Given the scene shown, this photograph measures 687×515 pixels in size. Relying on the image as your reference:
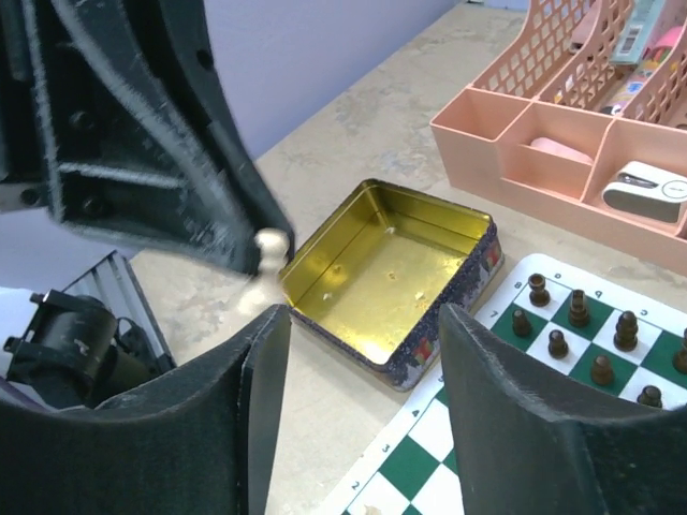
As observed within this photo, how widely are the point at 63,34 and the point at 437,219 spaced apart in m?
0.367

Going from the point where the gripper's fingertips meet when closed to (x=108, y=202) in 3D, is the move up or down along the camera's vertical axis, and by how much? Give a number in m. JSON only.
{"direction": "up", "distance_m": 0.038}

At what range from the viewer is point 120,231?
167 millimetres

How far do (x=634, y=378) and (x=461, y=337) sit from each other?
292mm

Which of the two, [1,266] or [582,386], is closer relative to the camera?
[582,386]

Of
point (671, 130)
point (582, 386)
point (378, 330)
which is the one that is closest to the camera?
point (582, 386)

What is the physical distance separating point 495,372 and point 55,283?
0.778 m

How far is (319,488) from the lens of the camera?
0.377 meters

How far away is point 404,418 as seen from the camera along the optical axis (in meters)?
0.383

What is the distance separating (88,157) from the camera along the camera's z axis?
6.60 inches

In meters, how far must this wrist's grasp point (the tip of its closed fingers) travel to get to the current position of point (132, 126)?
0.097

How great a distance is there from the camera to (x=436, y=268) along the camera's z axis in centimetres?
46.3

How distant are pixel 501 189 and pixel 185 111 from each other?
0.365 m

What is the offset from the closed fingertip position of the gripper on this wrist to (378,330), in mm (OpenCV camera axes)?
(27, 53, 295)

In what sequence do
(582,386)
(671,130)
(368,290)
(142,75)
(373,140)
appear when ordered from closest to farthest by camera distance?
(582,386), (142,75), (671,130), (368,290), (373,140)

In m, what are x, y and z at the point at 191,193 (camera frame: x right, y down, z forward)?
(-0.047, -0.020, 0.149)

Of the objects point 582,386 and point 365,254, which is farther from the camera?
point 365,254

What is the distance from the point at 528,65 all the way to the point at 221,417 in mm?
592

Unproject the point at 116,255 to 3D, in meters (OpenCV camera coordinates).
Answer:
(-0.345, -0.002, 0.728)

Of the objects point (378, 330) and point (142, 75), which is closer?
point (142, 75)

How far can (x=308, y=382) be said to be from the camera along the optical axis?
1.467ft

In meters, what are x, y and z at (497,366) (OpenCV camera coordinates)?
(0.031, 0.022, 0.090)

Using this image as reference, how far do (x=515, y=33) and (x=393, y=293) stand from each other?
47.2cm

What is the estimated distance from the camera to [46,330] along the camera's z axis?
41.2 centimetres

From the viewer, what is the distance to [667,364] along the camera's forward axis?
32.4 cm

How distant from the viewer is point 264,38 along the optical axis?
2.292 feet

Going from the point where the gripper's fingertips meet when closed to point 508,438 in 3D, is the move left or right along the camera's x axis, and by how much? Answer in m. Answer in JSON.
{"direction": "right", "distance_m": 0.021}
